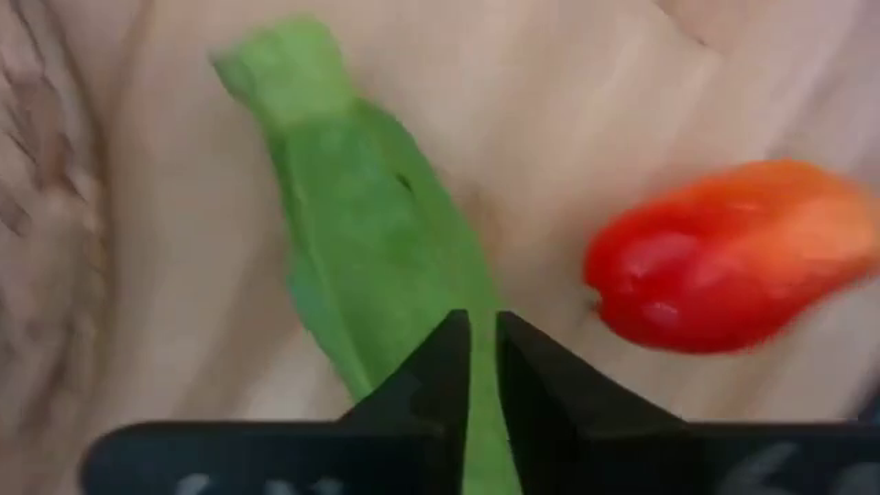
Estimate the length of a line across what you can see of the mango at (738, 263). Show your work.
Physical size: about 6.0 cm
Edges: (703, 178), (768, 337)
Size in the image = sqrt((768 - 703)^2 + (337 - 178)^2) = 172 px
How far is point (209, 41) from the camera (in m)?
0.139
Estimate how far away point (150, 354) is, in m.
0.160
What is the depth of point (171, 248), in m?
0.153
